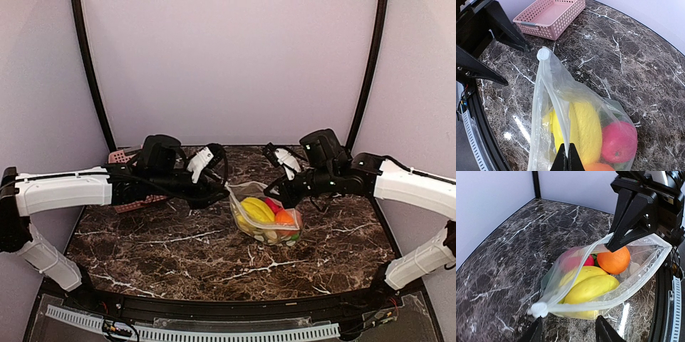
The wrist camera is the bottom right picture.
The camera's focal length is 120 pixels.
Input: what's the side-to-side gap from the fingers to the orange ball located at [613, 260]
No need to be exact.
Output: right: 0.09 metres
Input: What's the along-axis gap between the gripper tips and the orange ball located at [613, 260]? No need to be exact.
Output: approx. 0.15 metres
